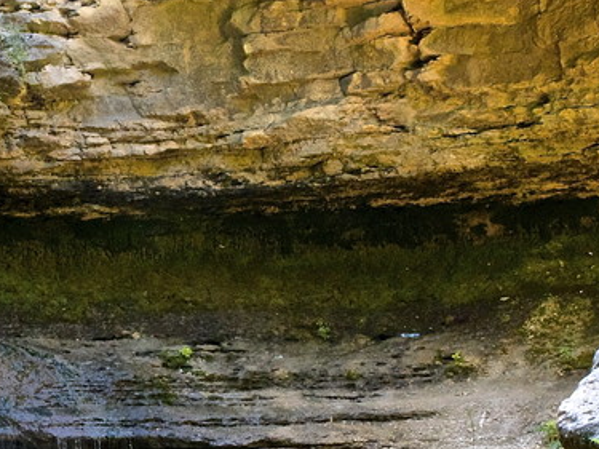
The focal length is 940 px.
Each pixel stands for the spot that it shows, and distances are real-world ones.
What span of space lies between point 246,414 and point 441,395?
9.31ft

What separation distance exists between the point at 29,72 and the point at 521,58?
7357 mm

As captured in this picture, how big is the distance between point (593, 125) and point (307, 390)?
19.5 ft

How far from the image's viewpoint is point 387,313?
1626 cm

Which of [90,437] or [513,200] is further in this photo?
[513,200]

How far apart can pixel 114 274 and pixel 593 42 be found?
8542 mm

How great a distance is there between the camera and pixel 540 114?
15.1m

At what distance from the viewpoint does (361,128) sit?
15.1m

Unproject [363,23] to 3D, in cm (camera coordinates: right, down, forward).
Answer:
(92, -301, 1475)

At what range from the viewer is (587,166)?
626 inches

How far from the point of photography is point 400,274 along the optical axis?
16.9 m

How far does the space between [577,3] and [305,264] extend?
5997 millimetres

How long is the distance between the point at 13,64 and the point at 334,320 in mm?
6675

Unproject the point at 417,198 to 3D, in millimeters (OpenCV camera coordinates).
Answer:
(2007, -417, 16734)

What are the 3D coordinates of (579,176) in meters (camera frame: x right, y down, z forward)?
(4.51, -0.74, 16.17)

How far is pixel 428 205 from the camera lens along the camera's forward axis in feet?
55.7

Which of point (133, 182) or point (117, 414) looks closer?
point (117, 414)

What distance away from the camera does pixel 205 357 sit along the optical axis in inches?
574

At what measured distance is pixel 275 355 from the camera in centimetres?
1500

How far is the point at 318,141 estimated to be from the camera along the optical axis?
1516 cm
